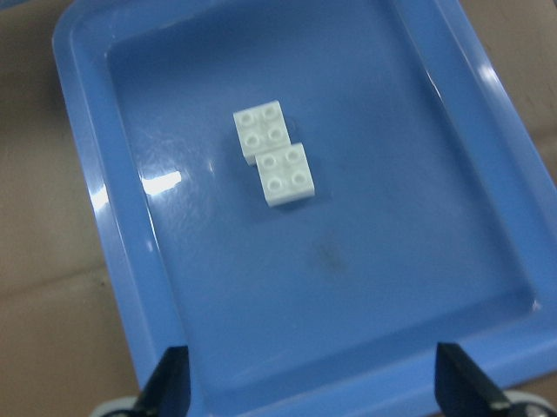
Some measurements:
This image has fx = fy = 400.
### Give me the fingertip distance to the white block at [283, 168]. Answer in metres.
0.130

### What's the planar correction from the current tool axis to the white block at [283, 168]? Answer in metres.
left 0.011 and up 0.075

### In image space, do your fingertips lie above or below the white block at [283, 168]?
below

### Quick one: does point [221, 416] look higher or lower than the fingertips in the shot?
lower

